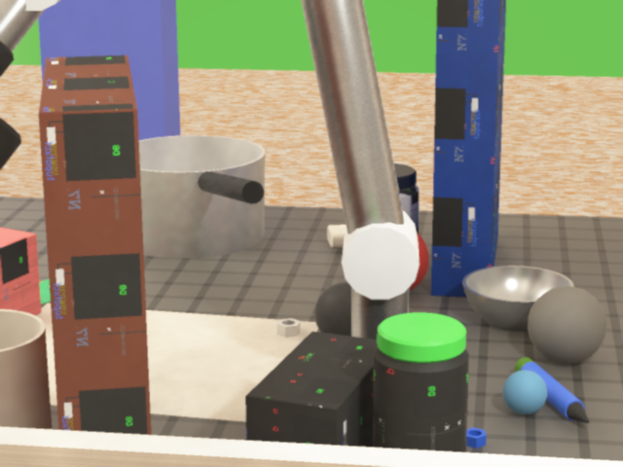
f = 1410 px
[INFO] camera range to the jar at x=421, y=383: 95.4 cm
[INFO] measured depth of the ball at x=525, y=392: 109.8 cm
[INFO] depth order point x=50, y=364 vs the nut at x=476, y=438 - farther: point x=50, y=364
